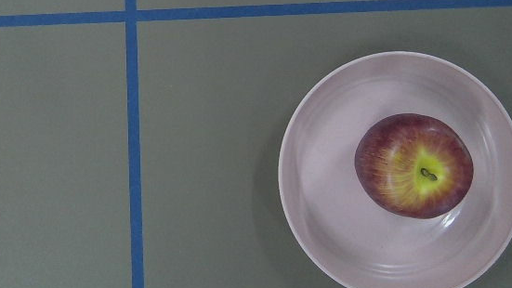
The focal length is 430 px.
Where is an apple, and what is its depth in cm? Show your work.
Position in the image: (413, 162)
Endpoints: (377, 203), (451, 128)
Size in pixels = √((451 - 377)² + (203 - 128)²) = 105 px
Real size ≈ 7.5 cm
Depth = focal length × real size / size in pixels = 430 × 7.5 / 105 = 30.7 cm
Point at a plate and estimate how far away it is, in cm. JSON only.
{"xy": [389, 256], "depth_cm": 36.5}
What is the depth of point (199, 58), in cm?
38.4
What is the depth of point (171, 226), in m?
0.38
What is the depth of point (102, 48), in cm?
38.5
